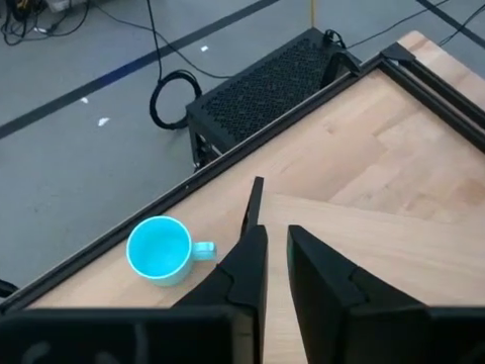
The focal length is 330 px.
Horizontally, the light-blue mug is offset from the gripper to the left.
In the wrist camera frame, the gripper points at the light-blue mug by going down.
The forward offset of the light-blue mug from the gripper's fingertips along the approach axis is 0.339m.
